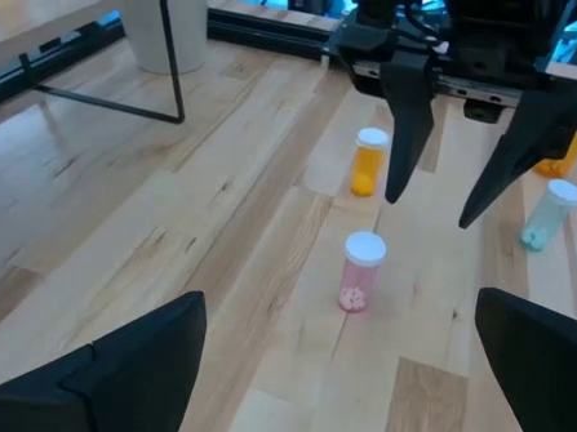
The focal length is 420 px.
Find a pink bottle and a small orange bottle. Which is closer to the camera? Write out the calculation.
Pink bottle: pixel (365, 249), depth ~ 27.1 cm
Small orange bottle: pixel (373, 139), depth ~ 36.8 cm
Compare the depths: 27.1 < 36.8
Closer to the camera: pink bottle
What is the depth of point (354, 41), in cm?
25.4
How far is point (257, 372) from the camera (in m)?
0.272
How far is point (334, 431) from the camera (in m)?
0.248
